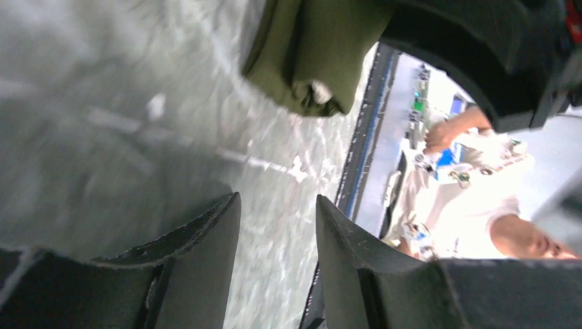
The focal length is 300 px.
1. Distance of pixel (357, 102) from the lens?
319 millimetres
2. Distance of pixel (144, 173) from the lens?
102 millimetres
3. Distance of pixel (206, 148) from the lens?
127 millimetres
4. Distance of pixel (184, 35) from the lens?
103 millimetres
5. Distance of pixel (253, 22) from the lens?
134 millimetres
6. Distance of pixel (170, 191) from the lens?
115 millimetres
